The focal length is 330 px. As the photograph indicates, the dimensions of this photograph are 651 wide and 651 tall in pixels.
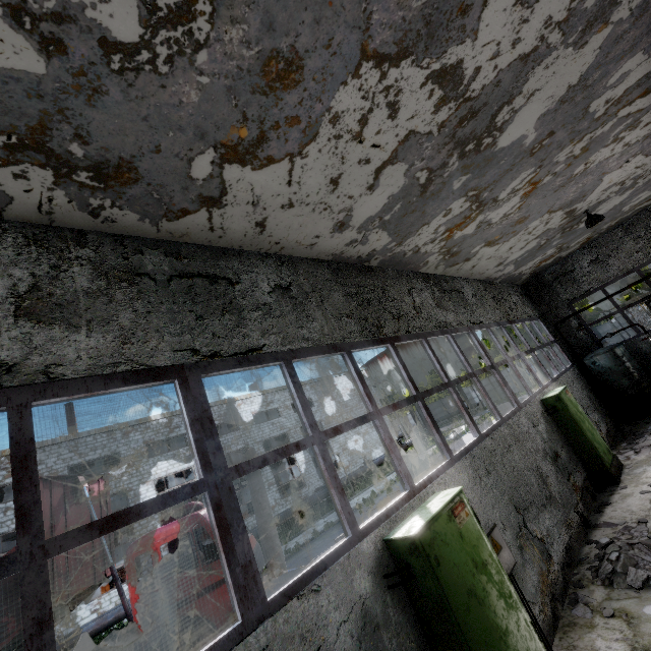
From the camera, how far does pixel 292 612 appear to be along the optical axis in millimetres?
2951

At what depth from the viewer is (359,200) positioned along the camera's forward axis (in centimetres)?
526

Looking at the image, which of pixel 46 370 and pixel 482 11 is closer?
pixel 46 370

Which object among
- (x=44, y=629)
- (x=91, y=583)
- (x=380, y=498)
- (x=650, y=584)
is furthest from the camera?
(x=380, y=498)

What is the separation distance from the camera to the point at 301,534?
20125 millimetres

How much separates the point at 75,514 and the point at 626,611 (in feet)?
37.5

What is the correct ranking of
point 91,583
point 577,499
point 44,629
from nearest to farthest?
point 44,629 < point 577,499 < point 91,583

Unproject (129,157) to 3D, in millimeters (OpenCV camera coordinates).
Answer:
(-1934, -1663, 3215)

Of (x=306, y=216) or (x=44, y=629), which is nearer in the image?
(x=44, y=629)

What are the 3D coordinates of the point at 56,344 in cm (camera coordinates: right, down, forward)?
(-244, 17, 295)

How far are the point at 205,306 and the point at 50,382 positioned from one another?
1.75 m

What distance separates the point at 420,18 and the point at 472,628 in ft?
20.5

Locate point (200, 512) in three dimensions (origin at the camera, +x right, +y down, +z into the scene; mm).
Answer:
(-2961, 4435, 7734)

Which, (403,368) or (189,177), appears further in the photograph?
(403,368)

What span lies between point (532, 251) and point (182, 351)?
12619 millimetres

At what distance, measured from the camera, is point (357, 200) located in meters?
5.24

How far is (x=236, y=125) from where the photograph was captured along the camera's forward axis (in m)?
3.37

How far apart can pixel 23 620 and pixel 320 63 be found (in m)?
4.95

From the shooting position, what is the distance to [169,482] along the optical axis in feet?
129

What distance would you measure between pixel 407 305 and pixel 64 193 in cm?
627

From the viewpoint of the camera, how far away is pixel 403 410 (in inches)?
2475

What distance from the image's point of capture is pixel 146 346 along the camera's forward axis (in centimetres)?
343

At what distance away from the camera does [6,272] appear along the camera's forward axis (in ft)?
9.90
